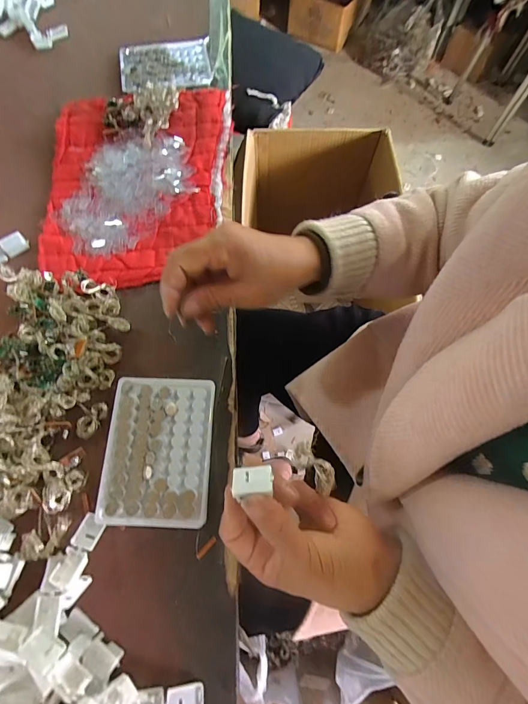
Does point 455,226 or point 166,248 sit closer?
point 455,226

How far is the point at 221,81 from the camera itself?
20.22 inches

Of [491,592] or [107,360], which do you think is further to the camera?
[107,360]

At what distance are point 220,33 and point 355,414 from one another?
2.042 feet

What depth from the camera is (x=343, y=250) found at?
29.8 centimetres

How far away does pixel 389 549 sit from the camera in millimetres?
246

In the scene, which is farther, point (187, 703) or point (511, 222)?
point (187, 703)

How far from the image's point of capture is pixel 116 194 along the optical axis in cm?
42.0

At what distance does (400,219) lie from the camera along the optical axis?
1.053ft

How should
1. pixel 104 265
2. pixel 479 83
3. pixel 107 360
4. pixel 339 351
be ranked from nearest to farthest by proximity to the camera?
pixel 107 360 → pixel 104 265 → pixel 339 351 → pixel 479 83

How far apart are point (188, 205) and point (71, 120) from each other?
213mm

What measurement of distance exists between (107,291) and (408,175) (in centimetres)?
141.4

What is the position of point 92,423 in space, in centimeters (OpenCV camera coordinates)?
(-16.9, 7.0, 33.5)

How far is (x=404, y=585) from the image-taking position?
9.15 inches

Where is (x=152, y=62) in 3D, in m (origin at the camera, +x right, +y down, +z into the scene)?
(-0.166, -0.433, 0.510)

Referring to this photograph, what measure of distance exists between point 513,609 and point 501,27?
6.048 ft

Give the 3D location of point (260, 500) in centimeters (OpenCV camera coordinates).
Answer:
(-0.3, 9.6, 22.0)

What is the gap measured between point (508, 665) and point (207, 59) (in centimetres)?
73.3

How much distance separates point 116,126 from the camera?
452 millimetres

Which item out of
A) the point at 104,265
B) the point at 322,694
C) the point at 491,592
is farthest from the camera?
the point at 322,694

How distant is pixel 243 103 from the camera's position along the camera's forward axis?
804 millimetres

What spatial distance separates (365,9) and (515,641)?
225.6 cm

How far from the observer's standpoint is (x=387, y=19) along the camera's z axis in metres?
1.56
